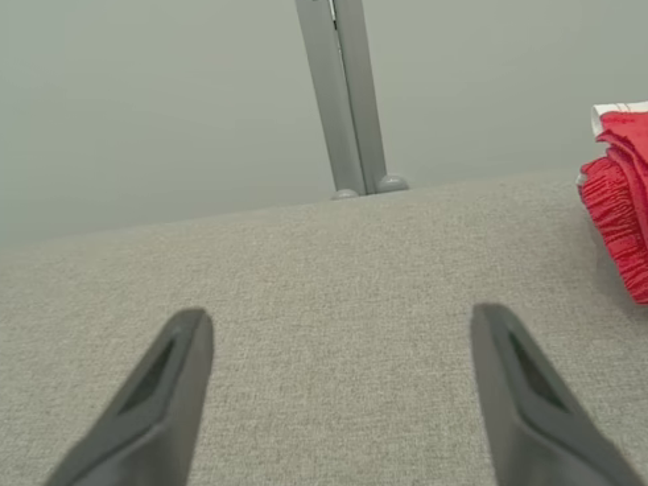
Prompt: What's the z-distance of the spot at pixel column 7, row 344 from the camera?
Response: approximately 38.3 centimetres

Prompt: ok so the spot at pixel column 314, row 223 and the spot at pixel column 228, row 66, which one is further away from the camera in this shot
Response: the spot at pixel column 228, row 66

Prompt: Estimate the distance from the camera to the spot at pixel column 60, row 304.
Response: approximately 41.8 centimetres

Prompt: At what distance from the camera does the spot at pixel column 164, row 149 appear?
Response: approximately 80.9 centimetres

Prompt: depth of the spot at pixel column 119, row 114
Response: approximately 79.2 centimetres

